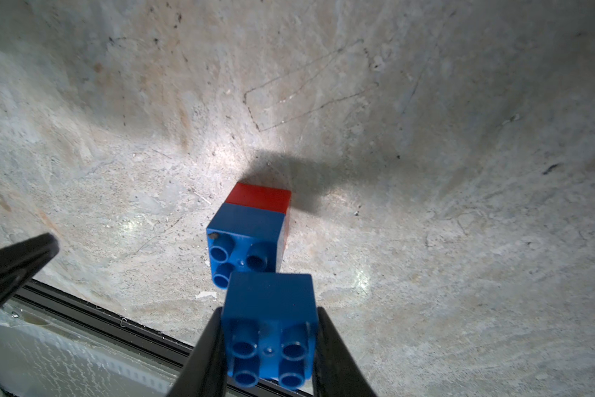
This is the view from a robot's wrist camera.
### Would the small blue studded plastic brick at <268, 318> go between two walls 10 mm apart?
Nope.

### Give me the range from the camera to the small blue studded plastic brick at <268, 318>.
It's 8.0 cm away.

